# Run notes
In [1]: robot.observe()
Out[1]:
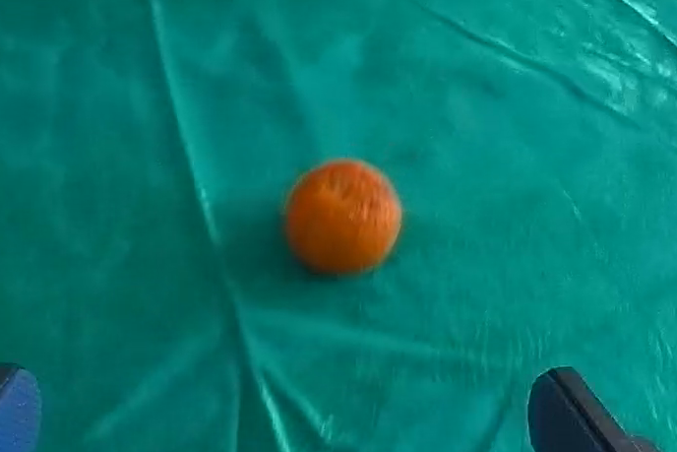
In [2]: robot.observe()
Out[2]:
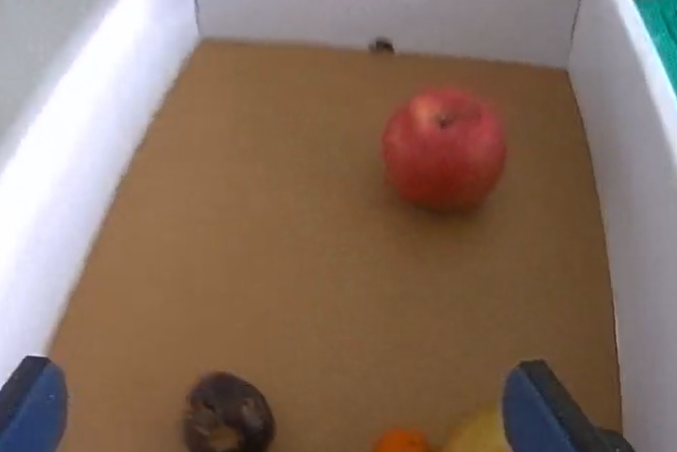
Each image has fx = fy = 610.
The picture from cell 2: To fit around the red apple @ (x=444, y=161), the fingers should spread 6.7 cm.
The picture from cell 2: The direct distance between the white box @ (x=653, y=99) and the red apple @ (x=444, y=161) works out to 11.3 cm.
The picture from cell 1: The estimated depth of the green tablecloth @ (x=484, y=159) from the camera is 19.7 cm.
